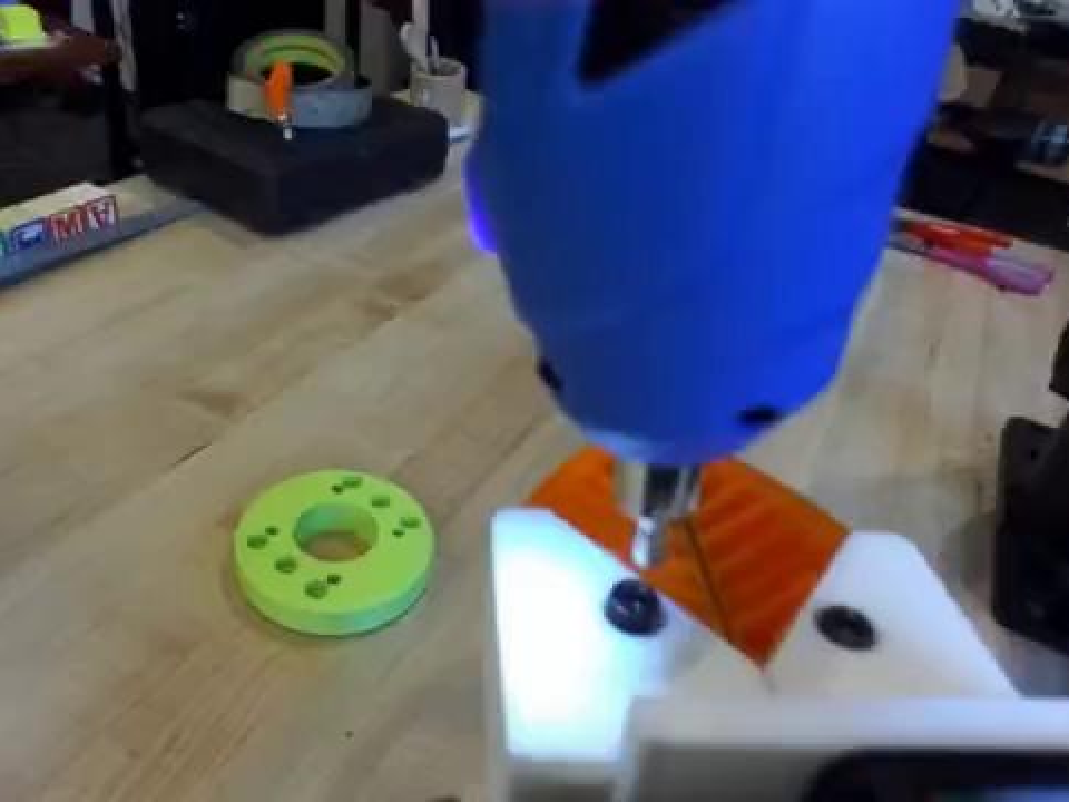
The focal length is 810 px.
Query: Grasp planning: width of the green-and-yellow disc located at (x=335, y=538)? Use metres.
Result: 0.086
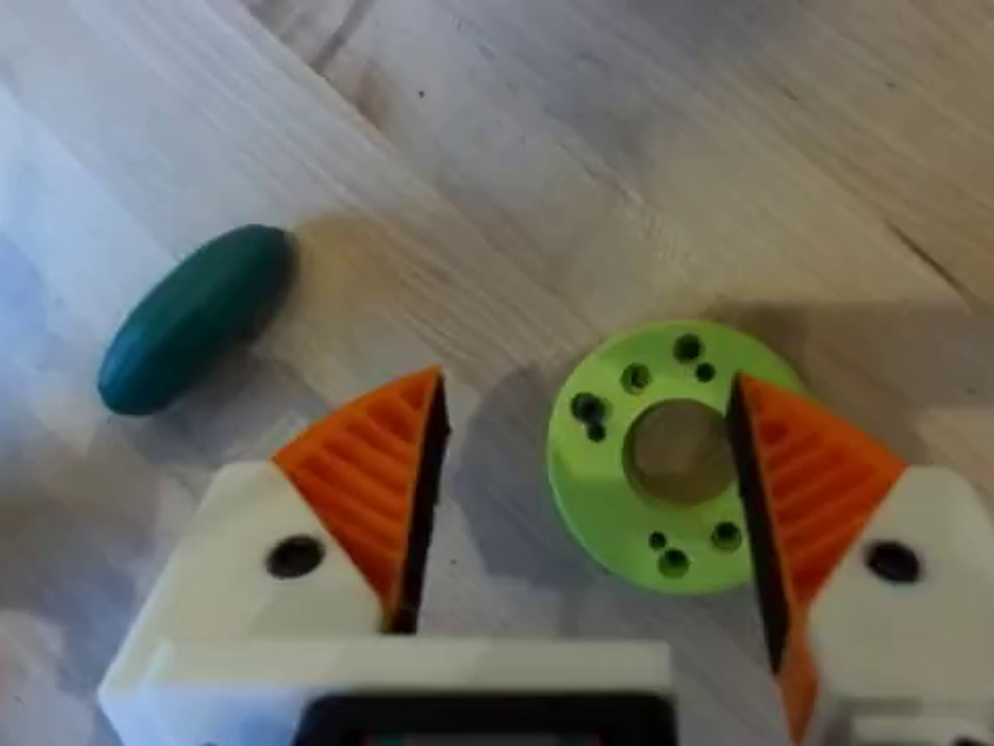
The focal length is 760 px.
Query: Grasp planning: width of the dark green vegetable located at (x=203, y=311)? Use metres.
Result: 0.032
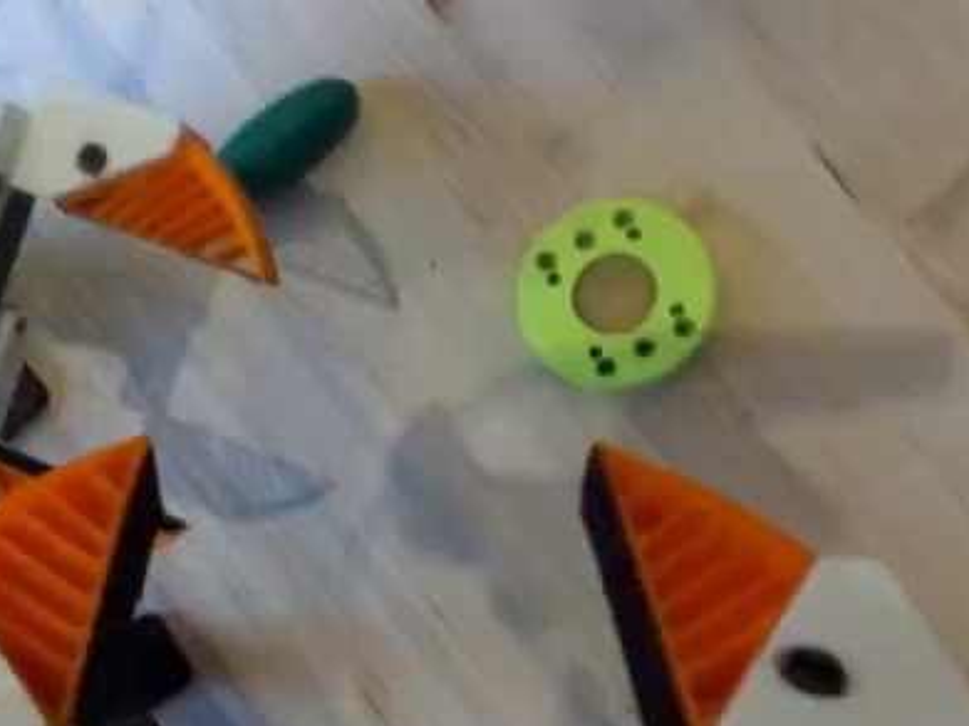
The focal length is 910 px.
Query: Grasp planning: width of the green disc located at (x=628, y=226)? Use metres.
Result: 0.087
